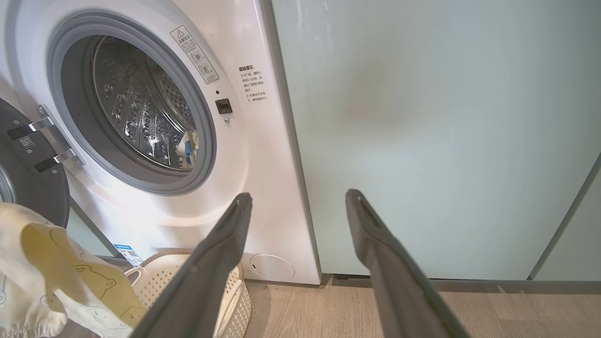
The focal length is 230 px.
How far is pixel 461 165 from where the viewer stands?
0.329 m

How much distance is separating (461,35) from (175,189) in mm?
545

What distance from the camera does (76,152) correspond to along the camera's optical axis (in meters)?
0.477

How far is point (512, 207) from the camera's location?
1.165 feet

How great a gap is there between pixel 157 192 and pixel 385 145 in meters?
0.485

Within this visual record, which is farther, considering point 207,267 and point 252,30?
point 252,30

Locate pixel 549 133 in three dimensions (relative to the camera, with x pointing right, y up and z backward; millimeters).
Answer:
(322, 48, -285)

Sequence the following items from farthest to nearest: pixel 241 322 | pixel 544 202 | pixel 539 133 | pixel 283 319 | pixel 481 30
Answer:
pixel 283 319, pixel 241 322, pixel 544 202, pixel 539 133, pixel 481 30

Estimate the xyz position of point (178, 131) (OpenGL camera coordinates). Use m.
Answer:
(-0.341, 0.106, -0.628)

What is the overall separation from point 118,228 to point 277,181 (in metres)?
0.498

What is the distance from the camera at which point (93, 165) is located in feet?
1.626

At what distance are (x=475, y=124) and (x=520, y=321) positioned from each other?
470 mm

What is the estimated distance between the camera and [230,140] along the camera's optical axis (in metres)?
0.391

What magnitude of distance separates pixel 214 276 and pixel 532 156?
0.420 metres

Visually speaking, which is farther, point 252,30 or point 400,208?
point 400,208

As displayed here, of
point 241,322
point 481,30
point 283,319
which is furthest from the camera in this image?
point 283,319

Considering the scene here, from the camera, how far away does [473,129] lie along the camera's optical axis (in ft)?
0.978

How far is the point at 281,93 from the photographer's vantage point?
12.38 inches

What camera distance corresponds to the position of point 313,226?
449 mm

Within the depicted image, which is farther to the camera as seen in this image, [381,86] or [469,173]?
[469,173]

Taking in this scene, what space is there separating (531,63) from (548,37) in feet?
0.094

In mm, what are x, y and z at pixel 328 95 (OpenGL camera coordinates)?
(36, 99, -304)

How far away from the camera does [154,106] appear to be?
1.886 feet
